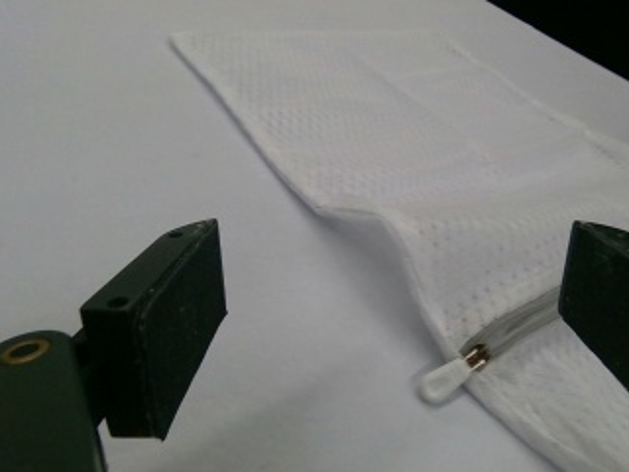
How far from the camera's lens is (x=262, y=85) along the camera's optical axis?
1.008ft

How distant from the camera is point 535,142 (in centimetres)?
33.4

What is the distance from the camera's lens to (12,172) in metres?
0.21

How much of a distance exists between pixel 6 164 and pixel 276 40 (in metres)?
0.23

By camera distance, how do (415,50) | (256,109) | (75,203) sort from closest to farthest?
(75,203)
(256,109)
(415,50)

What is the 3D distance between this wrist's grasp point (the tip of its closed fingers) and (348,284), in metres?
0.09

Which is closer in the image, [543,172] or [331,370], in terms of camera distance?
[331,370]

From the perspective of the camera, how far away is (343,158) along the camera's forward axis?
266 millimetres

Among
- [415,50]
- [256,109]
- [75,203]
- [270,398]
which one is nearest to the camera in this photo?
[270,398]

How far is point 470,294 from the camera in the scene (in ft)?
0.66

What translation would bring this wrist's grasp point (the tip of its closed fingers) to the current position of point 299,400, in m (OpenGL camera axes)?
(-0.024, -0.053, -0.046)

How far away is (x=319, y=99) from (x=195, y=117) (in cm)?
9.1

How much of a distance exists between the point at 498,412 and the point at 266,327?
100 mm

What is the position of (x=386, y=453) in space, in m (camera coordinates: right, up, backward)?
(0.026, -0.077, -0.150)

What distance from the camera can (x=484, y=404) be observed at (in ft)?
0.55

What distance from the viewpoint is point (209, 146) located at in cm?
25.0

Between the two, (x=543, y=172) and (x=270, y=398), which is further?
(x=543, y=172)

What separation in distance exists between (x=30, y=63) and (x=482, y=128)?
0.31 metres

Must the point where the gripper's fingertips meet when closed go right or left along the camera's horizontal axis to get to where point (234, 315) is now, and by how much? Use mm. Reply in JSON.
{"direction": "left", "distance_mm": 51}

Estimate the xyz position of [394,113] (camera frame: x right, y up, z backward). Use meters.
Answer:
(0.061, 0.093, -0.320)

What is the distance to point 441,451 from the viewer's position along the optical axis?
0.15 metres

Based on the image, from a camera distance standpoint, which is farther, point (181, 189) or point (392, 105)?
point (392, 105)

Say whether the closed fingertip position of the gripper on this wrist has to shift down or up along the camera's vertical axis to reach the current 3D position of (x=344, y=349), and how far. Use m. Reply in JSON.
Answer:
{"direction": "down", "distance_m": 0.039}

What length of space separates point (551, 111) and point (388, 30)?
0.610 ft

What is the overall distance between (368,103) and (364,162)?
3.12 inches

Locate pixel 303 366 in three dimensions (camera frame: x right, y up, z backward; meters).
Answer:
(-0.004, -0.051, -0.167)

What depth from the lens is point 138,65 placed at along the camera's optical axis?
0.29 meters
